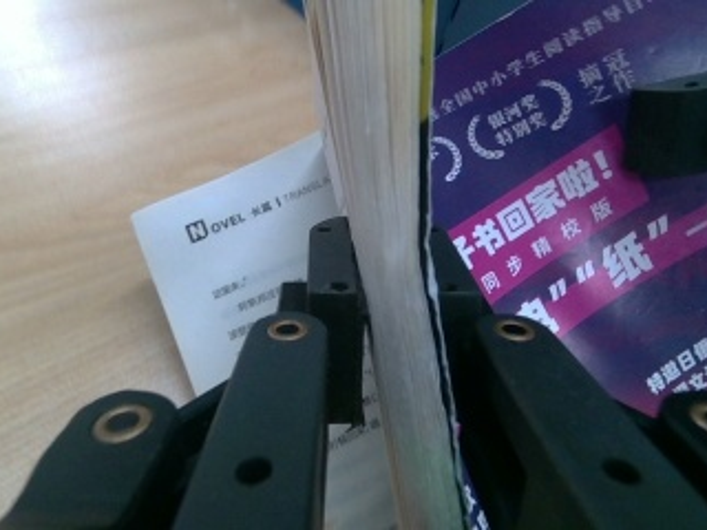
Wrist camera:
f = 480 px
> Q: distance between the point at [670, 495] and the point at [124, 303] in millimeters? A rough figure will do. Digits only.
163
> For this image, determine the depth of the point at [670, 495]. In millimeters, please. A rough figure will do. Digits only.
47
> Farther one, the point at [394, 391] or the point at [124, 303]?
point at [124, 303]
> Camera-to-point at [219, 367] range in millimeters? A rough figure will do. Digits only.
154
